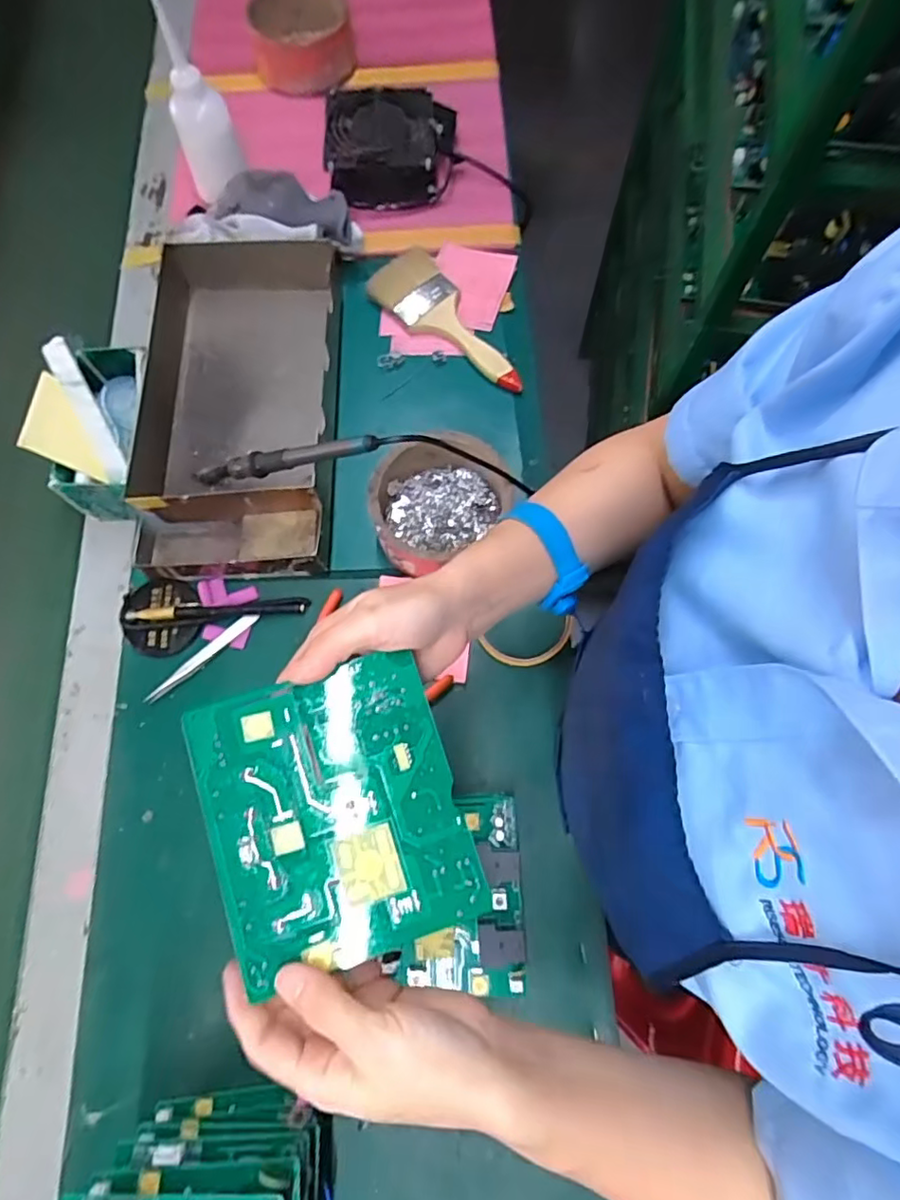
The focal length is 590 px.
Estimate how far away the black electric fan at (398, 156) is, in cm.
66.0
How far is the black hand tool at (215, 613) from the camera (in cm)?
52.0
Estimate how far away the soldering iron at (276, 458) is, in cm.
50.6
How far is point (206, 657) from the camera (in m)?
0.52
